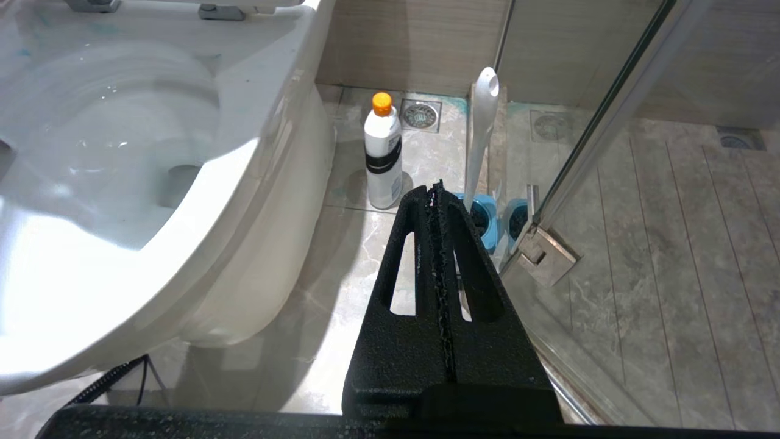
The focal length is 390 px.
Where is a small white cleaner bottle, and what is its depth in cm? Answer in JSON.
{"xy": [382, 124], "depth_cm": 64.3}
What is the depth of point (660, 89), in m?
0.25
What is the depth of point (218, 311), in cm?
51.7
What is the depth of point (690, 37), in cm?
22.5
